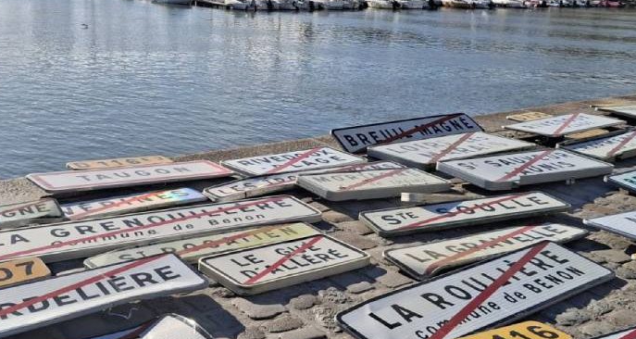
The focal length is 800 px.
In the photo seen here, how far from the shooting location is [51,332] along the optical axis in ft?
14.5

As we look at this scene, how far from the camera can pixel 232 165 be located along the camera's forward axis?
822 centimetres

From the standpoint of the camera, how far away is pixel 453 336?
4602 mm

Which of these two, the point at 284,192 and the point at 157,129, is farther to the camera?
the point at 157,129

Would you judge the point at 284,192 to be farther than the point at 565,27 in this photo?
No

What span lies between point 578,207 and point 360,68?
2729cm

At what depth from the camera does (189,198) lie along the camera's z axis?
692 centimetres

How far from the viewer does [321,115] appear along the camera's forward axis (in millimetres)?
24203

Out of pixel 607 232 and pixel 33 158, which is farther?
pixel 33 158

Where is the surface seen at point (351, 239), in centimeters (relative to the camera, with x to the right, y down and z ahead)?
(26, 55, 639)

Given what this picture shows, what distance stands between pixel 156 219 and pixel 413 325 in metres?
2.44

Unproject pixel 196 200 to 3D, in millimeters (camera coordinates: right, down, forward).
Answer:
(-1063, 271, 6967)

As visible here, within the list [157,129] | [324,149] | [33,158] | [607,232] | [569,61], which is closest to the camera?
[607,232]

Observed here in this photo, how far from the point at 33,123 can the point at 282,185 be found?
50.9 feet

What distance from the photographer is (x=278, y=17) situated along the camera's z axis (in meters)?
58.4

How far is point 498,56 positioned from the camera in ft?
136

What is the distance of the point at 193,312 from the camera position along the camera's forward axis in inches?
191

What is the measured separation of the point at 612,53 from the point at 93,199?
42.1m

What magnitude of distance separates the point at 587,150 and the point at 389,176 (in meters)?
3.12

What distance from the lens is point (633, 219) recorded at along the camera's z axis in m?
6.91

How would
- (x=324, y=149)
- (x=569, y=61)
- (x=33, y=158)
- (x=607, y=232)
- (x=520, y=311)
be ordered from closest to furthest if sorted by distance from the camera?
(x=520, y=311)
(x=607, y=232)
(x=324, y=149)
(x=33, y=158)
(x=569, y=61)

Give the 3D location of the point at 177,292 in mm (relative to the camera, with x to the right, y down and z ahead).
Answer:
(-848, 738, 4791)

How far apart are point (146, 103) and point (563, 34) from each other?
1461 inches
